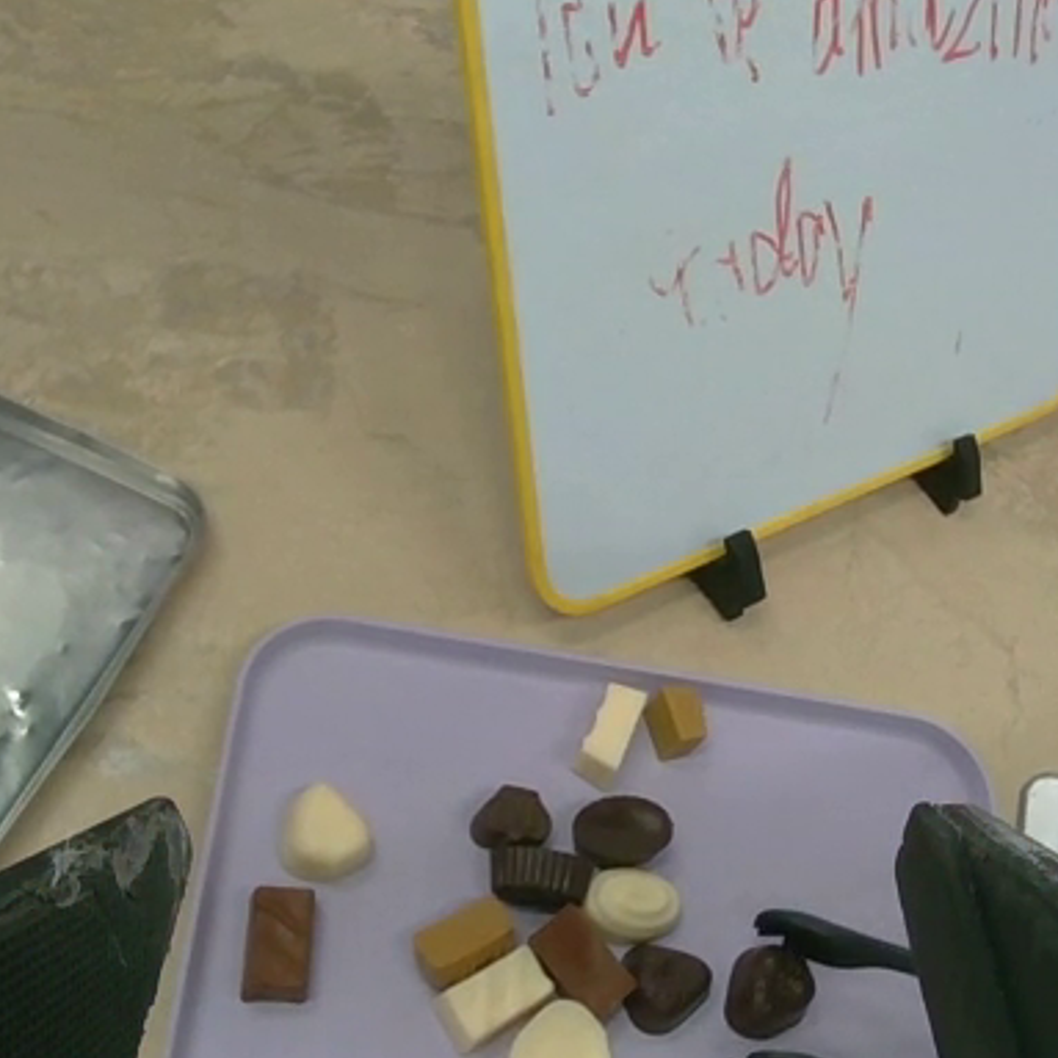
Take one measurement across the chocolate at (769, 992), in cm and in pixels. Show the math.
Actual size ~ 3.1 cm
Edges: (769, 946), (769, 1037)
Size in pixels = 1037 - 946 = 91 px
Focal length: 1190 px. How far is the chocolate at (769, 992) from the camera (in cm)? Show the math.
Distance from the camera = focal length * actual size / size in pixels = 1190 * 3.1 / 91 = 40.5 cm
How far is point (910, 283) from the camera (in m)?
0.518
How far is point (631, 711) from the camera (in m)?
0.448
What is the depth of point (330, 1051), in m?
0.375
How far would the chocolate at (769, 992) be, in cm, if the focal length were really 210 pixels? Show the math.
Distance from the camera = focal length * actual size / size in pixels = 210 * 3.1 / 91 = 7.2 cm
